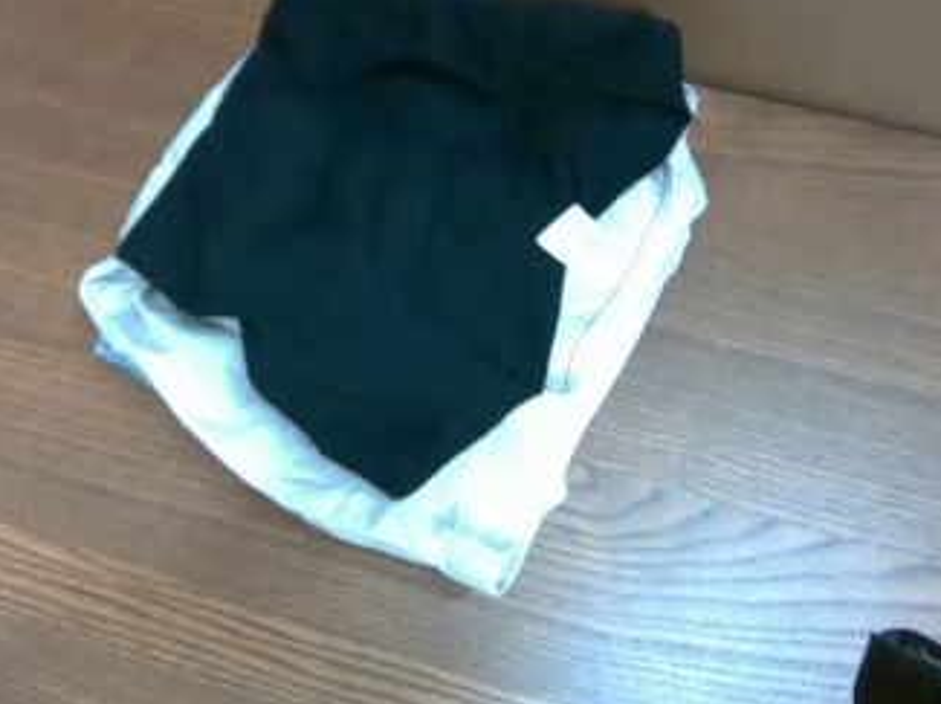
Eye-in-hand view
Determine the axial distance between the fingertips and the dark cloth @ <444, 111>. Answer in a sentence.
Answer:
Along where the gripper points, the separation between its tips and the dark cloth @ <444, 111> is 40.8 cm.
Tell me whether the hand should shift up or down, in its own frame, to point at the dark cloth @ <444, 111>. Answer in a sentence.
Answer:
In the gripper's frame, the vertical direction toward the dark cloth @ <444, 111> is down.
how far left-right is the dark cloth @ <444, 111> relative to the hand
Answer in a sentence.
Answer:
The arm's lateral step to align the jaws with the dark cloth @ <444, 111> is 1.6 cm right.
